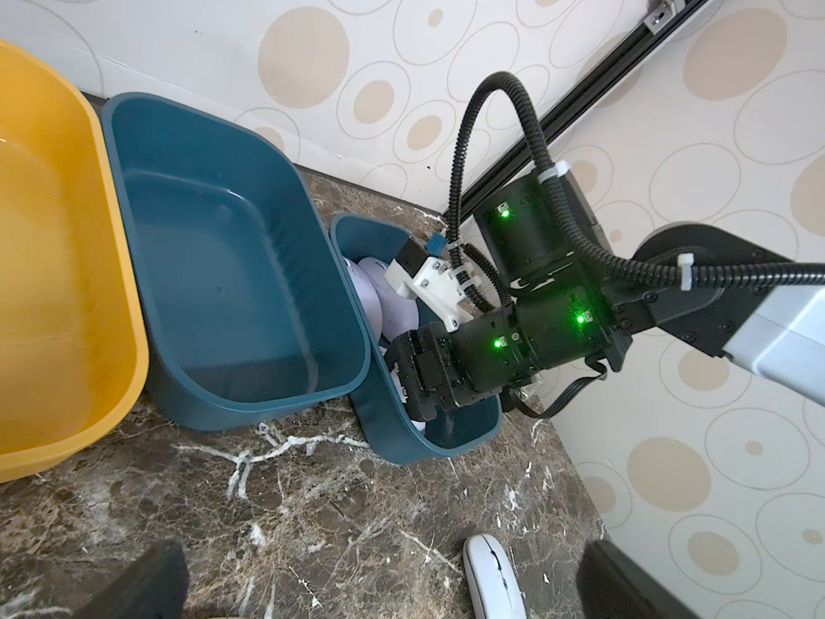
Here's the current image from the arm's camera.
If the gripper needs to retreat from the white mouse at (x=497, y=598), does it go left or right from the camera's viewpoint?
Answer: left
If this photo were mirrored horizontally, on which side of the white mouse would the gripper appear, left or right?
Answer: right
